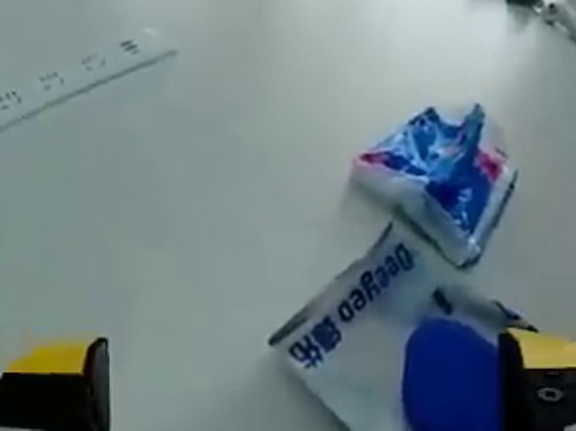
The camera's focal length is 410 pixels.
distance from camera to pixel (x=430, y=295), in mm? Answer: 226
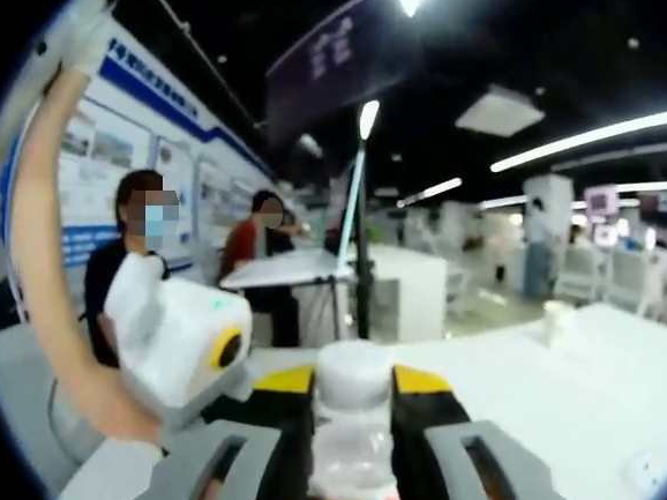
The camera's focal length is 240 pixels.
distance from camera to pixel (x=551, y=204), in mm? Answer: 3171
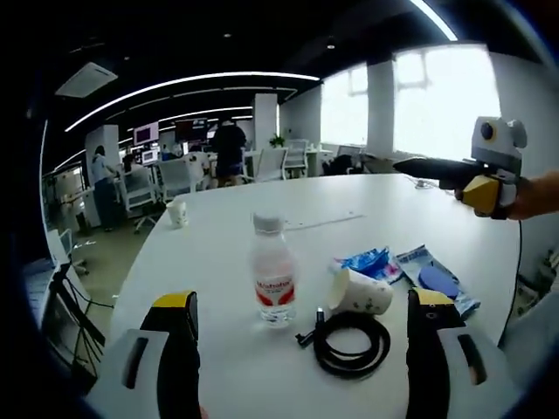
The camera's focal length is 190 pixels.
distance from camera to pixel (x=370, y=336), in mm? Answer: 213
